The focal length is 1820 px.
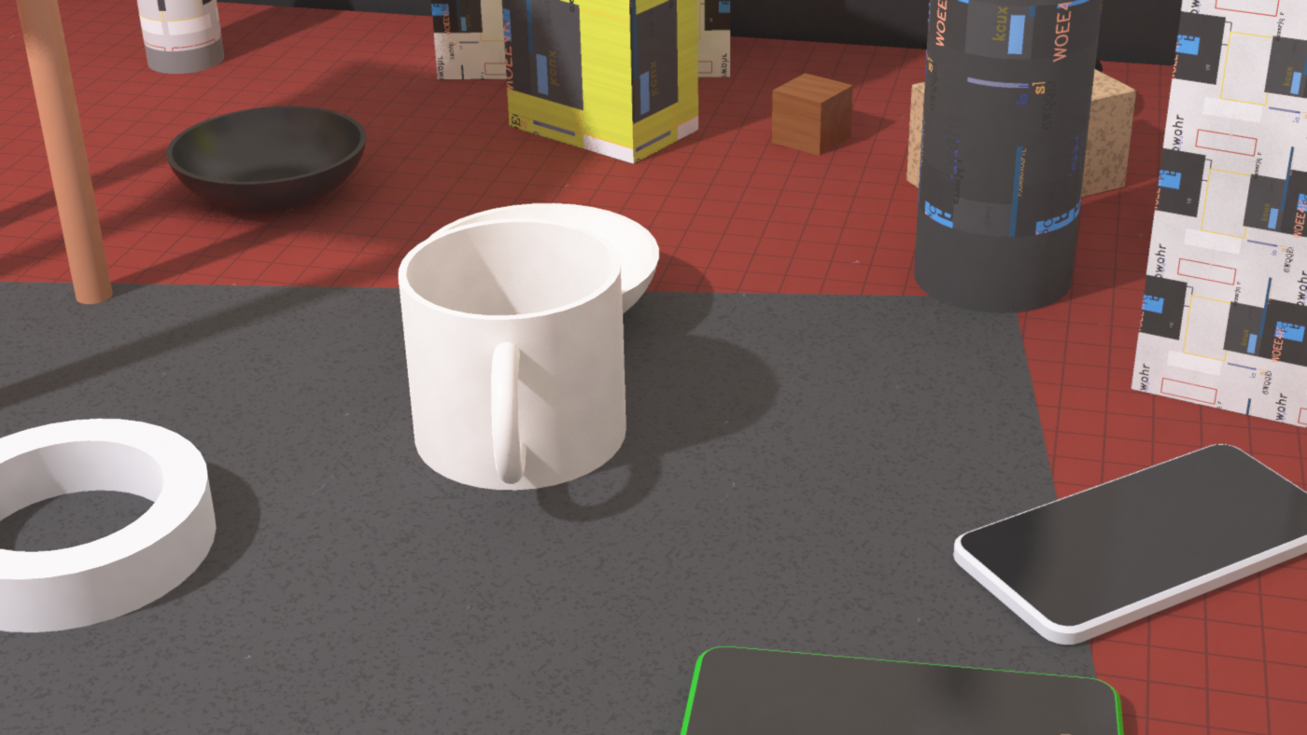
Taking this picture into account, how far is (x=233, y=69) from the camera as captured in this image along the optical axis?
1.16 metres

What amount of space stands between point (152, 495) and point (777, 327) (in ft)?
0.96

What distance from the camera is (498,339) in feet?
2.30

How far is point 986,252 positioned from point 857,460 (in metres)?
0.15

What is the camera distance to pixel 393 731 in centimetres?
61.1

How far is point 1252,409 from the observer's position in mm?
772

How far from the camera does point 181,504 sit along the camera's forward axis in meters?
0.69

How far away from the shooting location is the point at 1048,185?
0.83 metres

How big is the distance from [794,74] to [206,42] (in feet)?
1.22

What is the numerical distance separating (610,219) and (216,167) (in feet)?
0.82

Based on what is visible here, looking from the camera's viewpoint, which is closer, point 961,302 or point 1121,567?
point 1121,567

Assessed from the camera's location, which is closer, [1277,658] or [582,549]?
[1277,658]

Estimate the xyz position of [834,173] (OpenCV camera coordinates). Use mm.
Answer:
(99, -106, 999)

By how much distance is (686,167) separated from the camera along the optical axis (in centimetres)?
101.0

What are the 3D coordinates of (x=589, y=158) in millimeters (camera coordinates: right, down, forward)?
(-36, -118, 1024)

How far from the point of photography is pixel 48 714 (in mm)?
622

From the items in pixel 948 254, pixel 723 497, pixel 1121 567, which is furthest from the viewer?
pixel 948 254

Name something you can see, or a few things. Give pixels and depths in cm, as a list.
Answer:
- block [811, 114]: 101.2 cm
- mug [514, 353]: 69.4 cm
